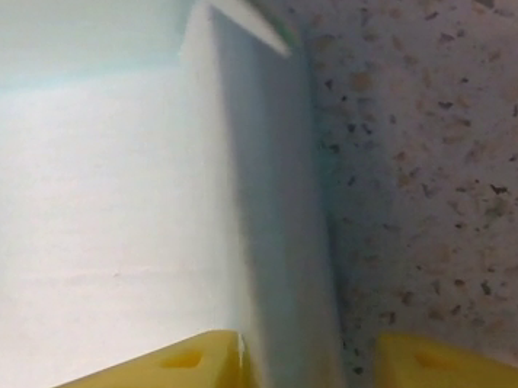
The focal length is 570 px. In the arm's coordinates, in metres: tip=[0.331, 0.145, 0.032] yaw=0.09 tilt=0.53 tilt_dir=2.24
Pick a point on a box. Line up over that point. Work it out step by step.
Box: pixel (74, 175)
Spot straight below the gripper: (307, 359)
Error right in the image ≈ -0.060 m
Error up in the image ≈ 0.028 m
Image right, in the arm's axes = (cos(yaw), sin(yaw)) = (cos(0.09), sin(0.09)) = (0.996, 0.090)
Image up, in the arm's axes = (-sin(yaw), cos(yaw)) = (-0.090, 0.996)
Move = error right × image right + error up × image up = -0.060 × (0.996, 0.090) + 0.028 × (-0.090, 0.996) = (-0.062, 0.022) m
Target = tip + move = (0.331, 0.145) + (-0.062, 0.022) = (0.269, 0.167) m
Distance to move = √((-0.062)² + 0.022²) = 0.066 m
Already lined up (within 0.02 m)? 0.066 ≥ 0.02, so no
